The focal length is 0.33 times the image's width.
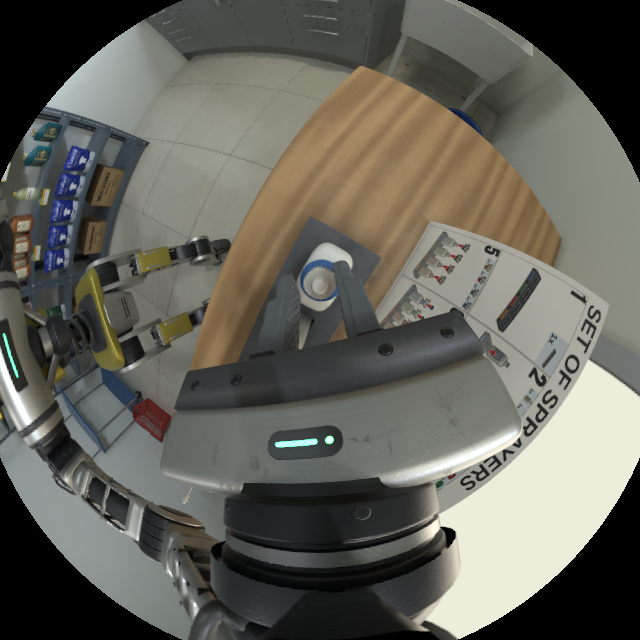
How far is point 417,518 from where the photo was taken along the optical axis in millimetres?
25

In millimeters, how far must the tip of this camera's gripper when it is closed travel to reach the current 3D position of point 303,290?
40

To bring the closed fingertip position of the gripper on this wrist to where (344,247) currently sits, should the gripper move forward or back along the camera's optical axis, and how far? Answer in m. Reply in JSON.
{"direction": "forward", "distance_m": 0.139}

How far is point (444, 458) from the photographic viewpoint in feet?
0.105

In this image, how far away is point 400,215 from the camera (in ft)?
0.980

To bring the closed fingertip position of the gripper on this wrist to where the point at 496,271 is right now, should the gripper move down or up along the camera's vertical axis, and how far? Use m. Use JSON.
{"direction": "up", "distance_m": 0.031}

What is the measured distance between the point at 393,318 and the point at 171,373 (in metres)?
1.858

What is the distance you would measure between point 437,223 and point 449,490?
379 mm

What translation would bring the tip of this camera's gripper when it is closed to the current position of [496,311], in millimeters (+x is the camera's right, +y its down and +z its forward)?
(209, 19, 34)

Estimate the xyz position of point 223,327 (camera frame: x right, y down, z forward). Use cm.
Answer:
(-18.7, 1.5, 37.9)

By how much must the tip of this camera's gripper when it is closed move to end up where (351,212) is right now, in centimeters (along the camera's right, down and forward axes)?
(5.4, -14.3, 15.4)

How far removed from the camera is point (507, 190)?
25.1cm

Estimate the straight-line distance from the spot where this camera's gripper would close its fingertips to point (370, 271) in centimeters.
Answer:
17.1

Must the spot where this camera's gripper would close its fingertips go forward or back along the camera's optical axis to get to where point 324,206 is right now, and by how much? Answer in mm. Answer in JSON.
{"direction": "forward", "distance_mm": 154}

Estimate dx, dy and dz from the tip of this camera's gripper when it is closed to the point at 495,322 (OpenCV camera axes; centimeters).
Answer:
(20.5, 3.2, 3.3)

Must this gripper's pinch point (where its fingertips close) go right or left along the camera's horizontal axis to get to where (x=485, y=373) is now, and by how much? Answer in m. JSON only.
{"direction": "right", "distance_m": 0.047}

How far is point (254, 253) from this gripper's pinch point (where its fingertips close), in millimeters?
229

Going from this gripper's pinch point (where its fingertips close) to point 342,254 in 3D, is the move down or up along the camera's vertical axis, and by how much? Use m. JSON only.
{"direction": "up", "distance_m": 0.034}

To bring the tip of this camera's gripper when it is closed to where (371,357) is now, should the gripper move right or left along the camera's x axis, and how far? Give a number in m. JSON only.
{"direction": "right", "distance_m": 0.018}

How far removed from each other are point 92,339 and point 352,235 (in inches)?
26.00
